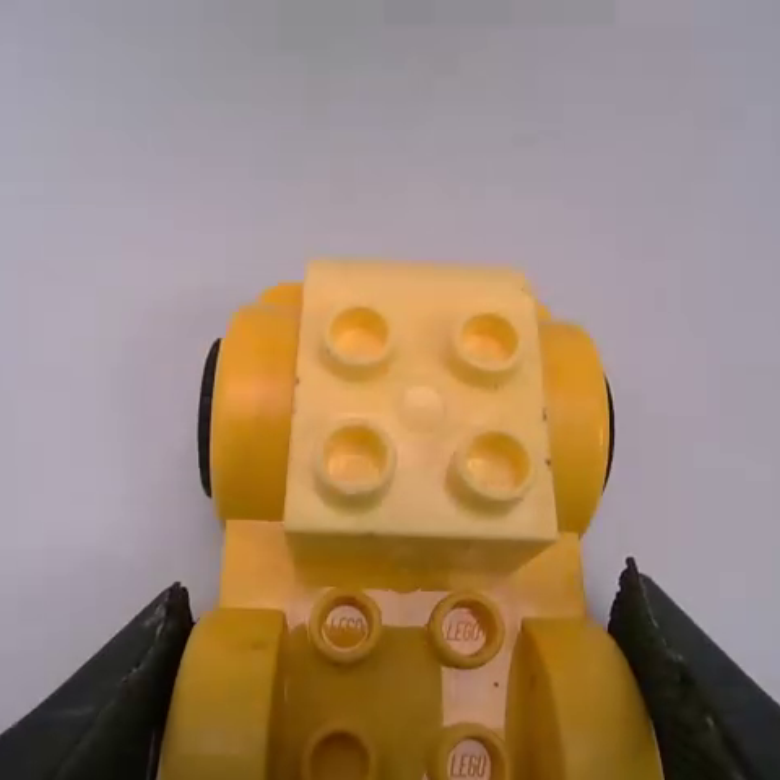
Depth to the pale yellow brick at pixel (421, 408), please. (Unit: inches) Roughly is fine. 3 in
Am I supposed to move up or down in my camera frame to point at the pale yellow brick at pixel (421, 408)? up
